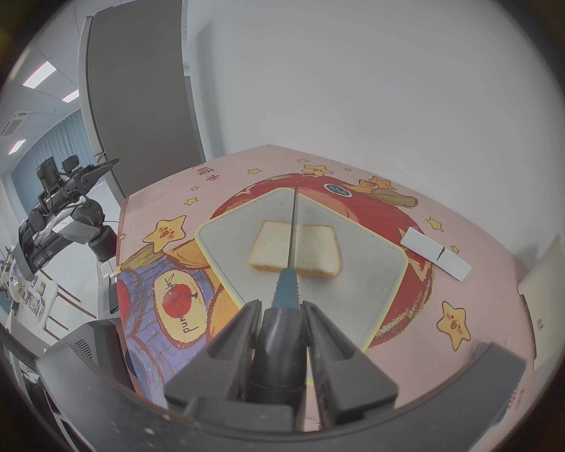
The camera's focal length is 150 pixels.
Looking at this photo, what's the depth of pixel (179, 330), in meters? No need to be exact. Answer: 0.12 meters.
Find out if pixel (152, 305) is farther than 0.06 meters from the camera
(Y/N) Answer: Y.
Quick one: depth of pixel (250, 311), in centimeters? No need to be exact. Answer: 7 centimeters.
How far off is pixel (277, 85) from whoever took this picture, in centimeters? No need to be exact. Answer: 43 centimeters.
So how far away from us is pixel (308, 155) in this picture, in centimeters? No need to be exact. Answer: 50 centimeters.
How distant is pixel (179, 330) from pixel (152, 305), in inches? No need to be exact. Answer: 2 inches.
